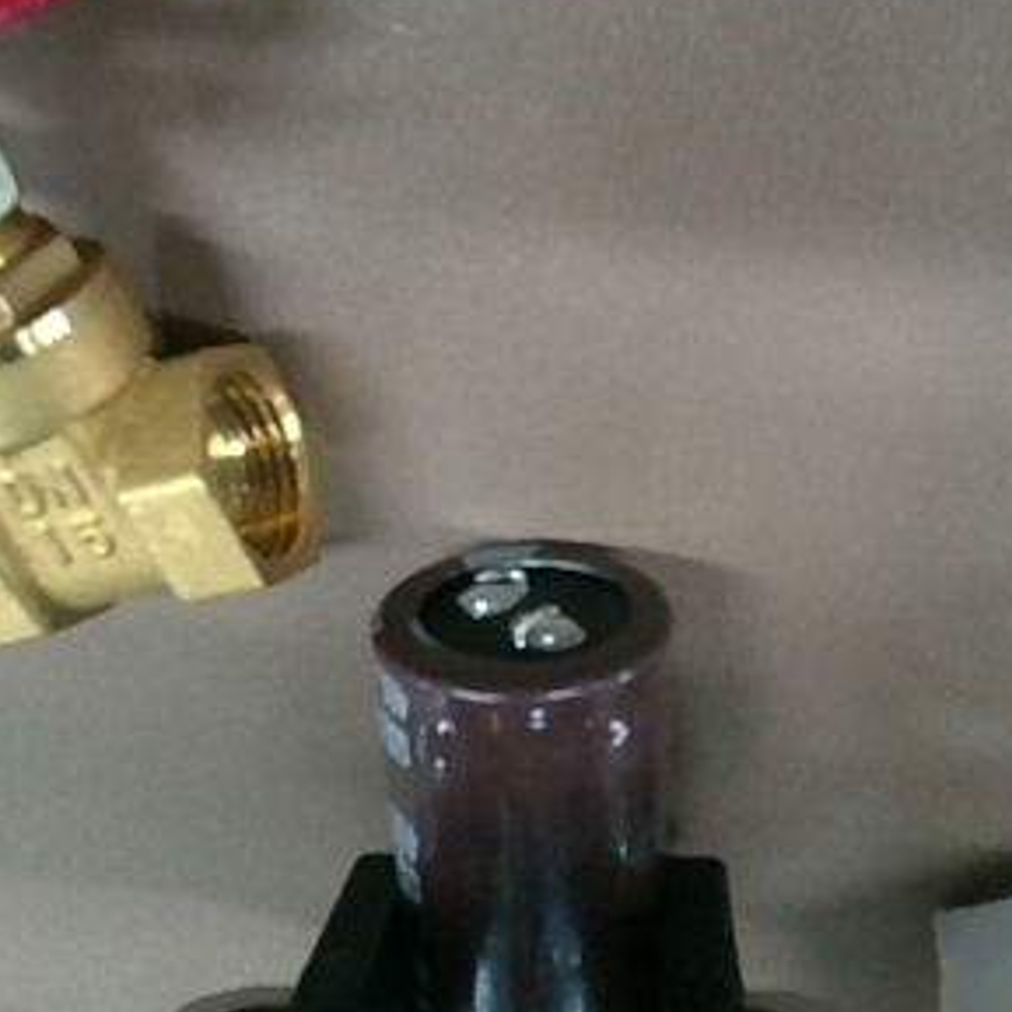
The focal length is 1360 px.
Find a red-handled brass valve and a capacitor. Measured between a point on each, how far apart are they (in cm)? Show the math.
Red-handled brass valve: pixel (92, 470), depth ≈ 12.4 cm
Capacitor: pixel (520, 649), depth ≈ 13.3 cm
Gap in the image plane ≈ 4.2 cm
Depth gap = 13.3 − 12.4 = 0.9 cm
Distance = √(gap in the image plane² + depth gap²) = √(4.2² + 0.9²) = 4.3 cm
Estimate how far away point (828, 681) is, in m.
0.15
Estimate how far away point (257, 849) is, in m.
0.17
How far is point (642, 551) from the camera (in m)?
0.15
